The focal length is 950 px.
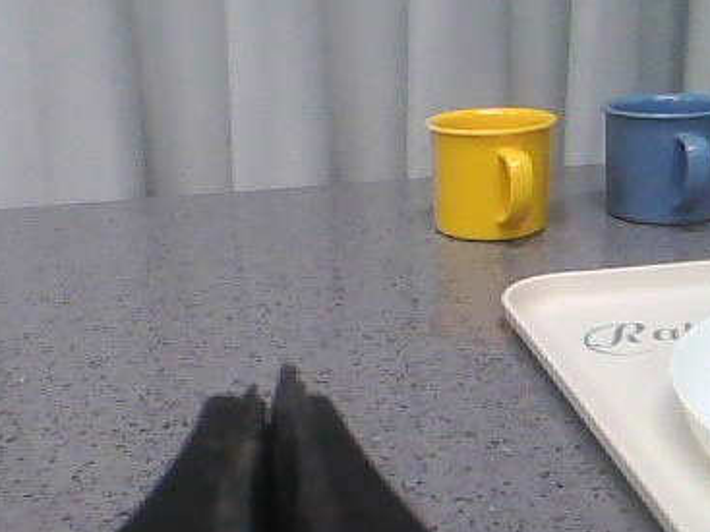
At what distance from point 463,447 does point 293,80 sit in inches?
16.58

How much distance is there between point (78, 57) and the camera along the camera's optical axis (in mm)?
665

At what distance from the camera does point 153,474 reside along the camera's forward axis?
0.327 metres

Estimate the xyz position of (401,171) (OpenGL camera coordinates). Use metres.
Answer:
(0.036, 0.074, -0.742)

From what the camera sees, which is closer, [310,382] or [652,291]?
[310,382]

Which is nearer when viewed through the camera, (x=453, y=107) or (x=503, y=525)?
(x=503, y=525)

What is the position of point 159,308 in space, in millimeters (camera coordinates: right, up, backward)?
(-101, -22, -483)

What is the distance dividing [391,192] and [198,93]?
16.2cm

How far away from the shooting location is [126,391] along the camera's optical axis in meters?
0.391

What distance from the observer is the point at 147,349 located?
0.433 metres

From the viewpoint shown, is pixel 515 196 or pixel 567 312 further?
pixel 515 196

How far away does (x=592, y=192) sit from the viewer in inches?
26.32

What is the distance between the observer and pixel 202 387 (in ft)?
1.283

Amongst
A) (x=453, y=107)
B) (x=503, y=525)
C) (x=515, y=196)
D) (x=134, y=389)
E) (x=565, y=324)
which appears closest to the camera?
(x=503, y=525)

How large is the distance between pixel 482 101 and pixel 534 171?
0.612 ft

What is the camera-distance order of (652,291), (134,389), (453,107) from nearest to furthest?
(134,389), (652,291), (453,107)

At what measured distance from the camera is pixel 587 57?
722 mm

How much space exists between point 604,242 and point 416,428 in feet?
0.815

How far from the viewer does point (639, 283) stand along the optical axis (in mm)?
469

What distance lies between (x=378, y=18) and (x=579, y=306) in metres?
0.330

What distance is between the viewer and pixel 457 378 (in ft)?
1.286

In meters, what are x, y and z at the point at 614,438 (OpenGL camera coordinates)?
(0.084, -0.056, -0.322)

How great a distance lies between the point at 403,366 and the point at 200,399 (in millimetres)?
87
